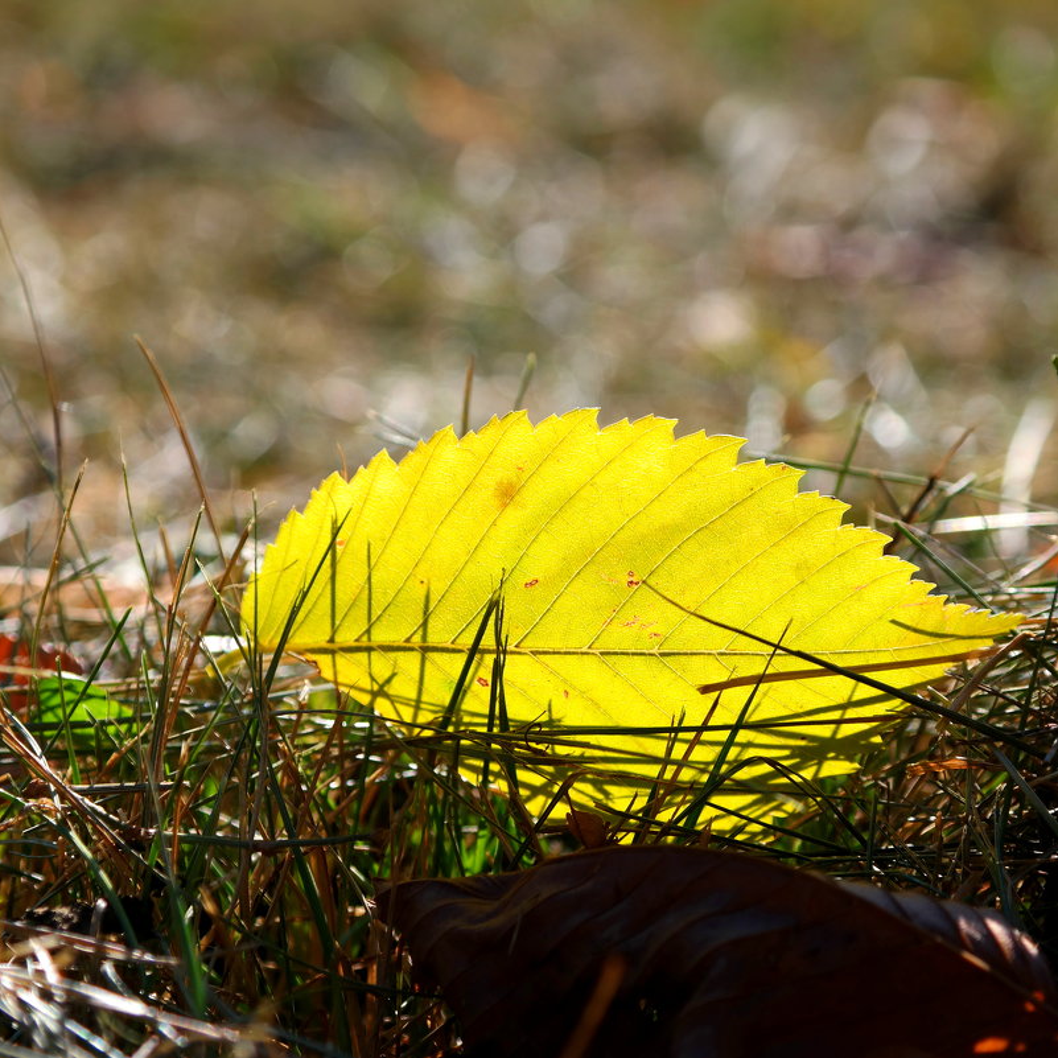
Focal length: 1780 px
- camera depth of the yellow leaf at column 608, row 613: 195 millimetres.
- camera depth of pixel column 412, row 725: 195 millimetres.
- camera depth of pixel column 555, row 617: 196 millimetres.
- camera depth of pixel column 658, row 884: 171 millimetres.
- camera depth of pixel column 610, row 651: 196 millimetres.
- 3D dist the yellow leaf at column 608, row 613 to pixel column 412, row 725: 25 millimetres.
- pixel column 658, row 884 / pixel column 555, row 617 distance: 37 millimetres.
